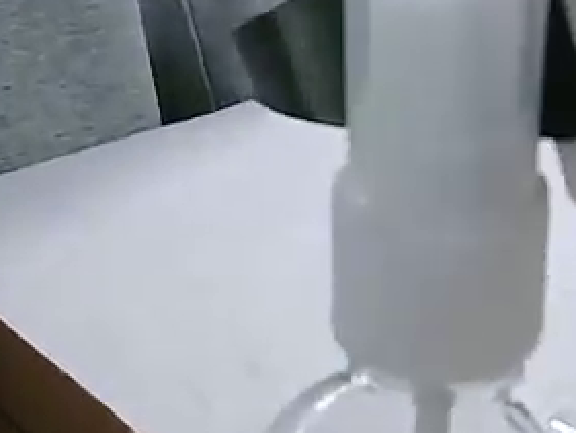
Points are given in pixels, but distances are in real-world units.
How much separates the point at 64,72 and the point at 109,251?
12.0cm

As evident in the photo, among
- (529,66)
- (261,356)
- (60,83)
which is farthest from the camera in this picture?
(60,83)

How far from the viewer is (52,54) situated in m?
0.521

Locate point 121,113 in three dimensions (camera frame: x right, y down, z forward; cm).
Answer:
(-9.6, -5.9, 55.8)

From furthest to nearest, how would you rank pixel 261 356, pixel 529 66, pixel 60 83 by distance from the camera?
pixel 60 83
pixel 261 356
pixel 529 66

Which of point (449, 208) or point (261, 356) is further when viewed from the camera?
point (261, 356)

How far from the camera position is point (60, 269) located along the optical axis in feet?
1.494

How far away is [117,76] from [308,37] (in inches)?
16.28

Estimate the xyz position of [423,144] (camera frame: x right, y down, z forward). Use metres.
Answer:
(0.014, -0.007, 0.093)

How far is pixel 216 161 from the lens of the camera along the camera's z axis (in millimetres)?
541

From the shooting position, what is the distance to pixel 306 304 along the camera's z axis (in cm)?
40.8

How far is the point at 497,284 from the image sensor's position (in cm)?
9.7

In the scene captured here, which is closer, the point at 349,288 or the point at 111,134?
the point at 349,288

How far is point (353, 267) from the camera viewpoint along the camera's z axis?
0.101 meters

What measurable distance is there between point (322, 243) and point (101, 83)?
17.4cm

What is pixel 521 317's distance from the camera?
9.9 centimetres

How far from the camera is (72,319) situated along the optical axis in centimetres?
42.0

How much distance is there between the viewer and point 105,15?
0.530 metres

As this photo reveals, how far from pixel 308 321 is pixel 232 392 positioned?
5.3 cm

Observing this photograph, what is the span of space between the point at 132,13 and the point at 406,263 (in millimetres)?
471

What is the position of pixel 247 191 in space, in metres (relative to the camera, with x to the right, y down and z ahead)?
(-0.022, -0.013, 0.506)

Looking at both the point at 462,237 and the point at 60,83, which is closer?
the point at 462,237
